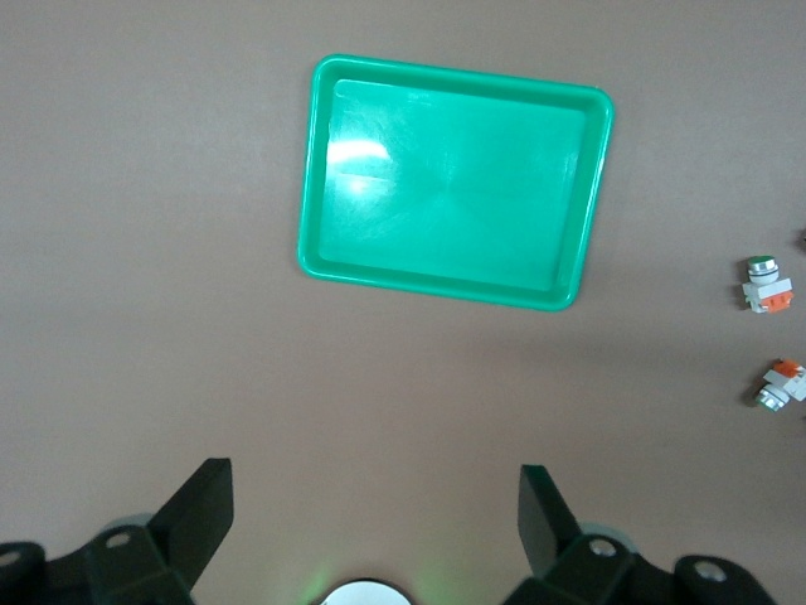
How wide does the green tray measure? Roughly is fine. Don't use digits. thirty-four centimetres
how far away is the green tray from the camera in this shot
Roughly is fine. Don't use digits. fifty-eight centimetres
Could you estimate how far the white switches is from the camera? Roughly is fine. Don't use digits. fifty-six centimetres
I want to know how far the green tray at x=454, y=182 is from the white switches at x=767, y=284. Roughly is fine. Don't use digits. thirty-eight centimetres
